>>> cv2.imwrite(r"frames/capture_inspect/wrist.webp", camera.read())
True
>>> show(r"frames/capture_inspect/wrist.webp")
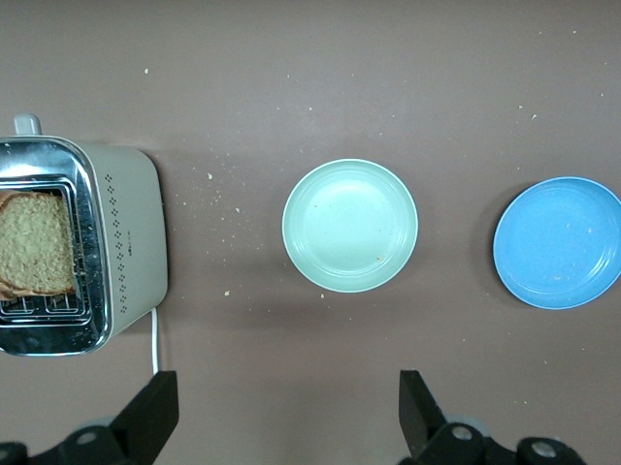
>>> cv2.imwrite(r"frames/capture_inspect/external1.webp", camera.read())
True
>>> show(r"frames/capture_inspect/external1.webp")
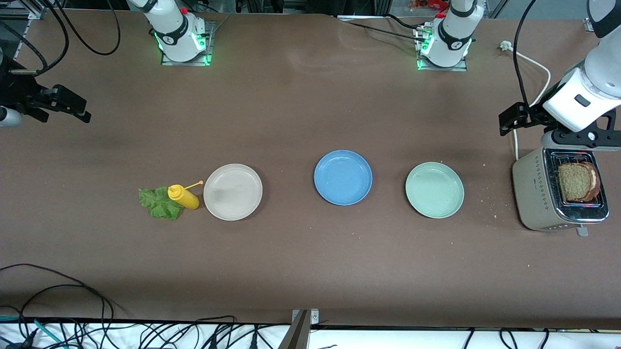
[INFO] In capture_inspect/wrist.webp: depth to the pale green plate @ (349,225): 57 cm
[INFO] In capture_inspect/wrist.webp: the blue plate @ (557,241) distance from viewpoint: 56 cm
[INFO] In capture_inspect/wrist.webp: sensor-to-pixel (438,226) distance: 57 cm
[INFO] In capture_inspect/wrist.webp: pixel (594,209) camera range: 55 cm
